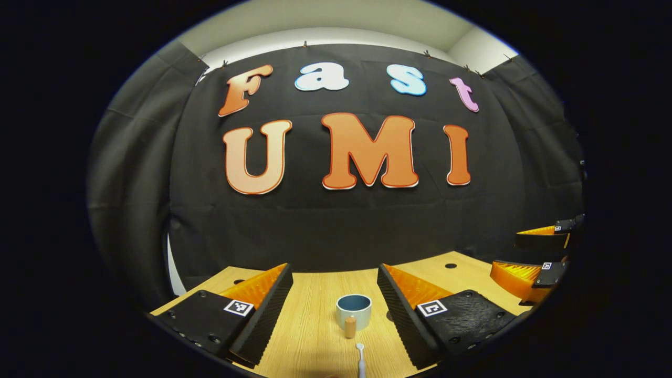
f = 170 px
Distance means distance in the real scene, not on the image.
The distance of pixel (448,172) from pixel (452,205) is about 17.5 centimetres.
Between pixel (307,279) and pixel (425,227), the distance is 55.2 centimetres.
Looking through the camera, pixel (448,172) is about 65.6 centimetres away.
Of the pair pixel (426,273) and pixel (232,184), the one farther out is pixel (232,184).
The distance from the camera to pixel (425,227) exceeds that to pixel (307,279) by 11.6 centimetres.
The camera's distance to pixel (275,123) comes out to 62.5 centimetres.
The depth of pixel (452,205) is 66.3 centimetres.
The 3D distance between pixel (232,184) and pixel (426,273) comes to 88.3 centimetres.
